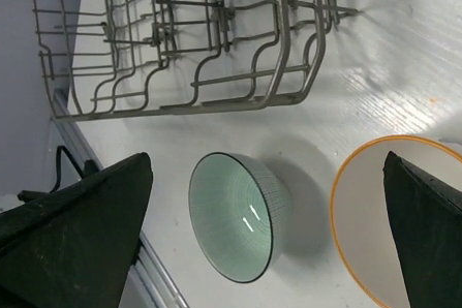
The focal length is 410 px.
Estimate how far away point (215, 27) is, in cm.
42.2
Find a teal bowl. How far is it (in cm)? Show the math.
Pixel: (241, 208)
Edge pixels: (240, 155), (240, 282)
Size in pixels = 282 - 155 = 127 px
True size ≈ 11.0 cm
Distance = focal length * true size / size in pixels = 410 * 11.0 / 127 = 35.5 cm
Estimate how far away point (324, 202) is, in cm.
34.4
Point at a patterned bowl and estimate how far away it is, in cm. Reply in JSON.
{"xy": [362, 235], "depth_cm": 28.2}
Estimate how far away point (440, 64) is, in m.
0.26
